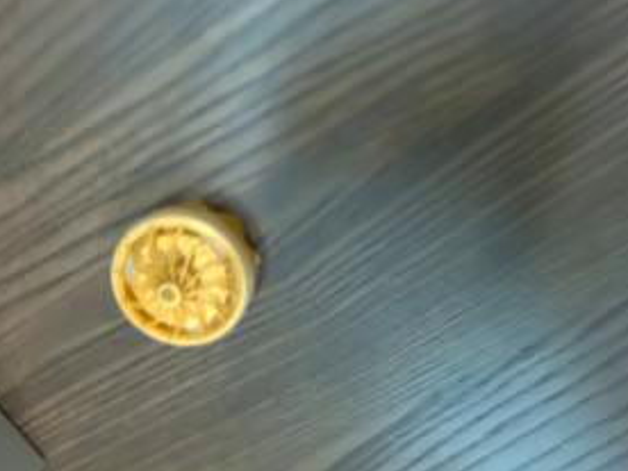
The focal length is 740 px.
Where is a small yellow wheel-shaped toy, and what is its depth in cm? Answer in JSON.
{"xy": [183, 276], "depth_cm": 26.5}
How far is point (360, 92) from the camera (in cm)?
26.4
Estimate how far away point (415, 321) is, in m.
0.289
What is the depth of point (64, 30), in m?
0.266
